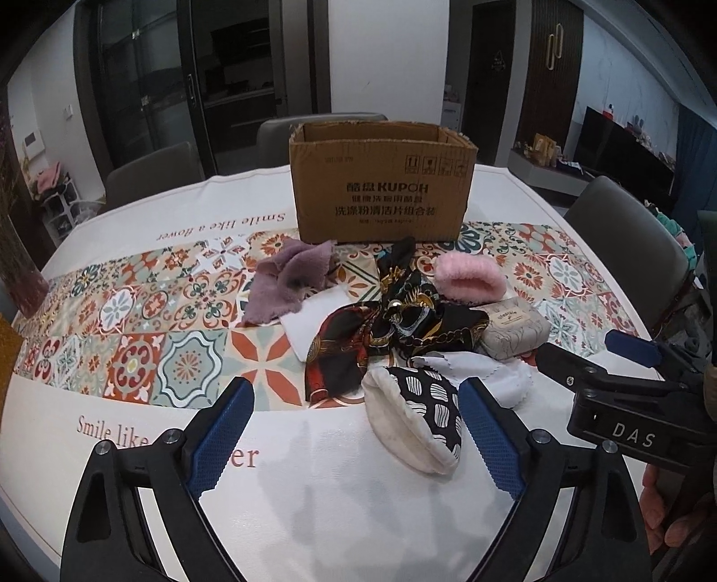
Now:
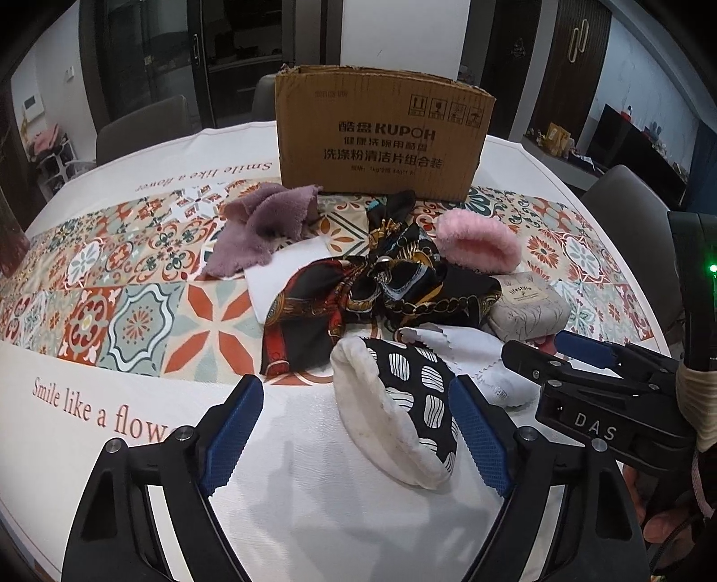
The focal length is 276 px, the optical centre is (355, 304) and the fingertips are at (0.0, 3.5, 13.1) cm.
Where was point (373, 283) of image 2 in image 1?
[388, 323]
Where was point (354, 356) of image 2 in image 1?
[382, 381]
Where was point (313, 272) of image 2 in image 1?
[339, 318]
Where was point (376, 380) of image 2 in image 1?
[399, 397]
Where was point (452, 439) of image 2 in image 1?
[457, 434]
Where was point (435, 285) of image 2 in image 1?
[436, 322]
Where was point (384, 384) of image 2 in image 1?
[404, 398]
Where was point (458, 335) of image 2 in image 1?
[456, 358]
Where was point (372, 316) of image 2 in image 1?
[389, 349]
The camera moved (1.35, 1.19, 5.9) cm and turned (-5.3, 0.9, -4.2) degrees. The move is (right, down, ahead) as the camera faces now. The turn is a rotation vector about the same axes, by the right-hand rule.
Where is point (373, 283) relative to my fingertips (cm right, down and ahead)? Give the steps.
Match in image 1: (388, 323)
Lens distortion: small
Corrected for the turn = (388, 323) rotated by (5.3, -0.9, 4.2) degrees = (383, 300)
Disparity in y = 300 - 283 = 17 px
Pixels from centre = 300 - 304 = -4 px
Depth = (focal length × move down - pixels from centre × move ahead) / disparity = (276 × 1.19 - (-4) × 5.9) / 17 = (328.44 - (-23.6)) / 17 = 352.04 / 17 = 20.7 cm
Right of the camera = (x - centre x) × depth / focal length = (373 - 355) × 20.7 / 276 = 1.3 cm
Down from the camera = (y - centre y) × depth / focal length = (283 - 304) × 20.7 / 276 = -1.6 cm
Offset = (right, down, depth) - fingertips = (1.3, -1.6, 20.7) - (0.0, 3.5, 13.1) = (1.3, -5.1, 7.6) cm
Between the fingers? no
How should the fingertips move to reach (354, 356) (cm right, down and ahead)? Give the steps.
Match in image 1: (382, 381)
Lens distortion: too large to triangulate
Estimated depth ≈ 14.8 cm
Right of the camera = (x - centre x) × depth / focal length = (354 - 355) × 14.8 / 276 = -0.1 cm
Down from the camera = (y - centre y) × depth / focal length = (356 - 304) × 14.8 / 276 = 2.8 cm
Offset = (right, down, depth) - fingertips = (-0.1, 2.8, 14.8) - (0.0, 3.5, 13.1) = (-0.1, -0.7, 1.7) cm
Between the fingers? no
